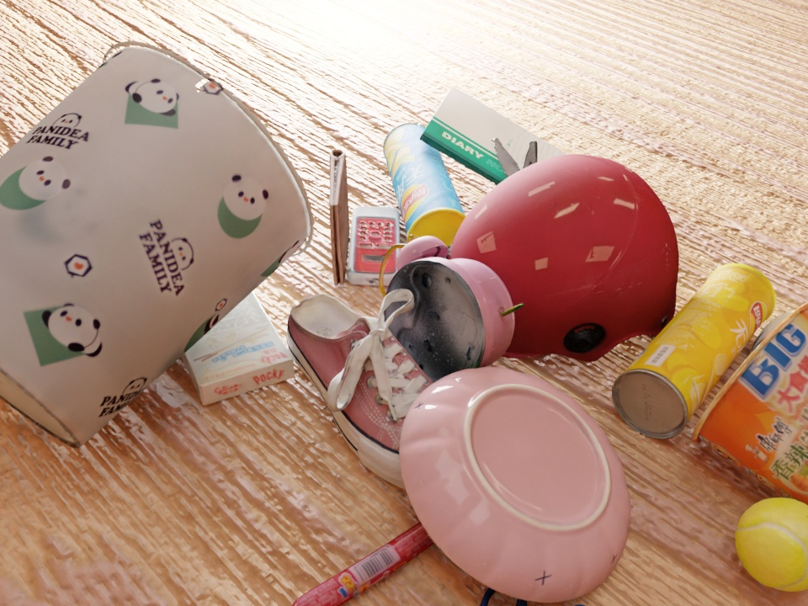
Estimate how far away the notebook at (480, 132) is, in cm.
97.4
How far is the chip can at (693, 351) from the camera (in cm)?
72.0
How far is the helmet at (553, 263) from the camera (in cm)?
74.8
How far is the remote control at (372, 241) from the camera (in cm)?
85.4
